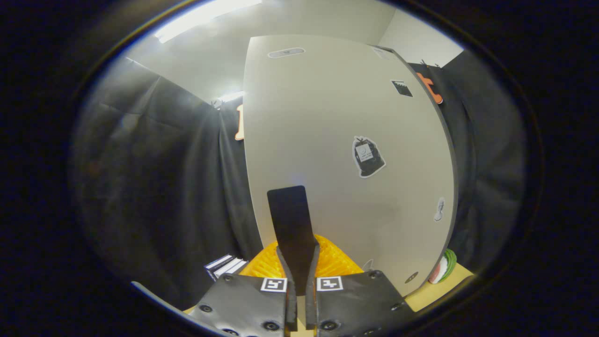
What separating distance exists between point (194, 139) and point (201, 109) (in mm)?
265

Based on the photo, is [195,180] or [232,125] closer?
[195,180]

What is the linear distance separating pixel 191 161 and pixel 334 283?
2.922ft

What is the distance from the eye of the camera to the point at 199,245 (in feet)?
1.89

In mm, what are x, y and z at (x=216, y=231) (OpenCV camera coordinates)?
(-494, 370, 715)

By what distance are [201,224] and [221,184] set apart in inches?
12.56

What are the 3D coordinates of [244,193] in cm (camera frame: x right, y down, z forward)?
(-33.7, 12.2, 83.5)

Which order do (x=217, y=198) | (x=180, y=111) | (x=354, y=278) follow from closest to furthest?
(x=354, y=278)
(x=180, y=111)
(x=217, y=198)

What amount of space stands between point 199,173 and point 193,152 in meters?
0.15

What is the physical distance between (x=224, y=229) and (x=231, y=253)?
0.18 m

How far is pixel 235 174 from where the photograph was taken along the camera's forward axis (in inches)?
33.76

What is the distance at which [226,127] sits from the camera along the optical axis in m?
0.92

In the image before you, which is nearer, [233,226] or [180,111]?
[180,111]

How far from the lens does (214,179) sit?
0.81 metres

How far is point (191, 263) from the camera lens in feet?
1.53

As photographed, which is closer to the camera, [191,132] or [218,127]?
[191,132]

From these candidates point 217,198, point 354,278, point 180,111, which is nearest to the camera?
point 354,278

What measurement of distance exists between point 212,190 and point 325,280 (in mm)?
902

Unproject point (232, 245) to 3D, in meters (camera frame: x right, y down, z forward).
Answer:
(-0.434, 0.495, 0.769)

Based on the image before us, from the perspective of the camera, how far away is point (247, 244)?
2.622ft

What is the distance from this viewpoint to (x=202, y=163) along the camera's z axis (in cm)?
75.6

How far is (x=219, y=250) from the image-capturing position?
0.68 meters

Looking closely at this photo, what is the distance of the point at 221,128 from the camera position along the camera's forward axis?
3.028ft
